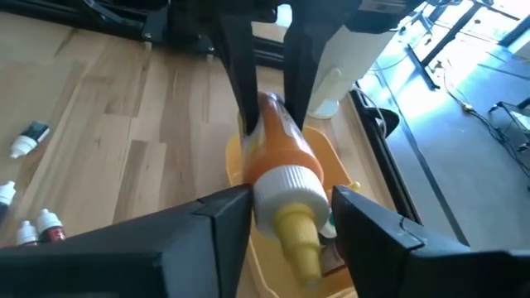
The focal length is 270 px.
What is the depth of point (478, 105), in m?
2.73
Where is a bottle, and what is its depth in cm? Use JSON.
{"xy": [50, 230], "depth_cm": 25.5}
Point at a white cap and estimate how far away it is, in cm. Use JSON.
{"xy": [8, 190], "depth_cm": 26.7}
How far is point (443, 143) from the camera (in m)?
2.17
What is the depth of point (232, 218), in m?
0.08
